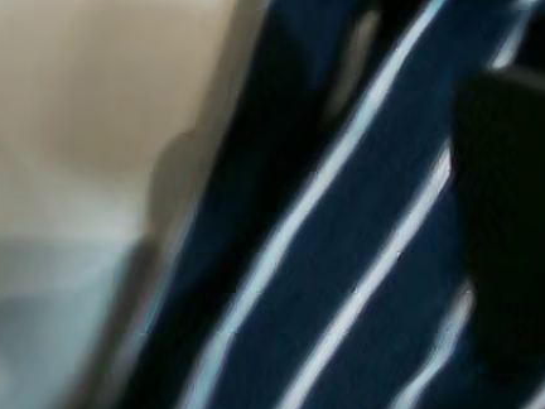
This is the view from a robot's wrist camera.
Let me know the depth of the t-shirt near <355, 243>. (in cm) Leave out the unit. 11.9
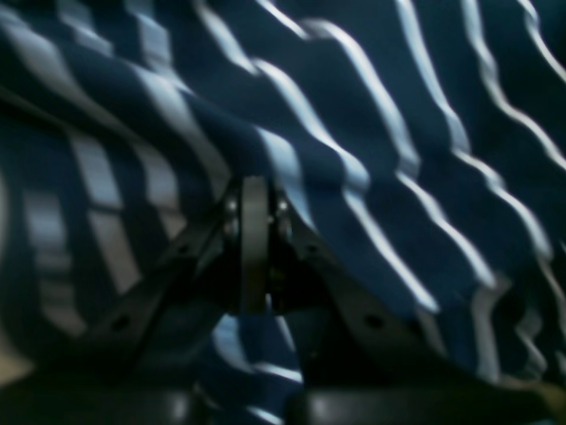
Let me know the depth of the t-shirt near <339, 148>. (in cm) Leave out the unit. 15.5
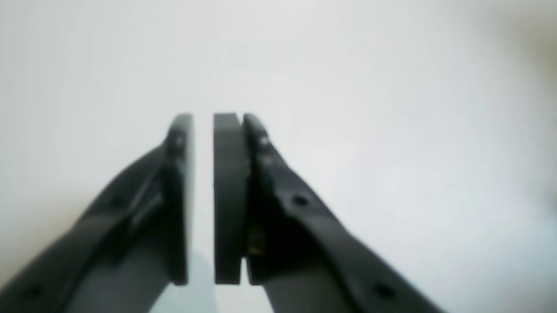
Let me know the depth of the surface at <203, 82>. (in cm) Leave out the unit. 19.8
